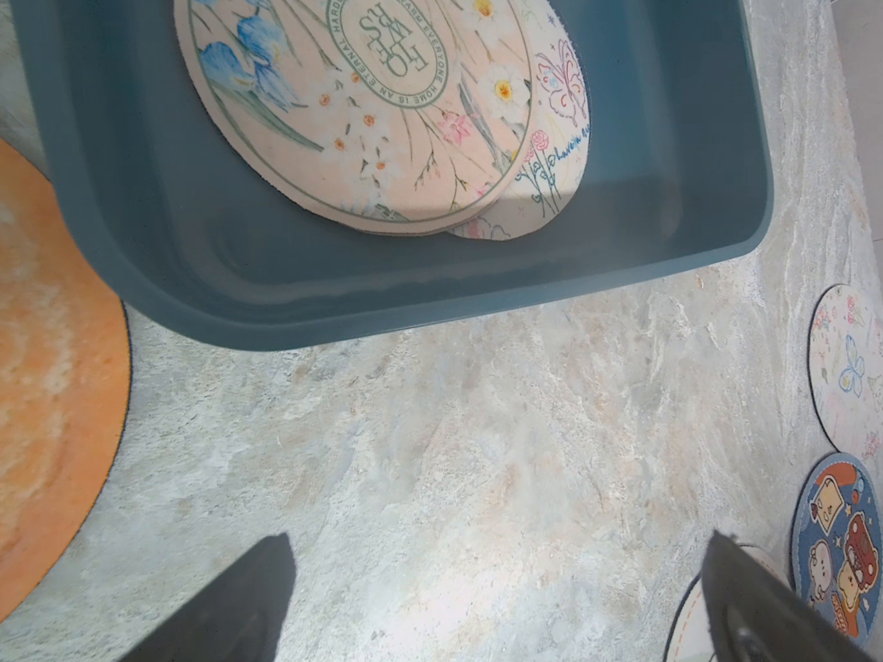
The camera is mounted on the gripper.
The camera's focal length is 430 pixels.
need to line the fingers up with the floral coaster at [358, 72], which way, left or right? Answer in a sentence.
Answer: Relative to my fingers, the floral coaster at [358, 72] is on my left.
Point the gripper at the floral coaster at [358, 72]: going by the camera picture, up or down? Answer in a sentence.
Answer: To be aimed dead at the floral coaster at [358, 72], I should move in my camera view up.
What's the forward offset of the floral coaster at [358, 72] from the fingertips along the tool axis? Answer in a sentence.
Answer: Counting only the direction the gripper points, the floral coaster at [358, 72] is ahead of the jaw tips by 16.8 centimetres.
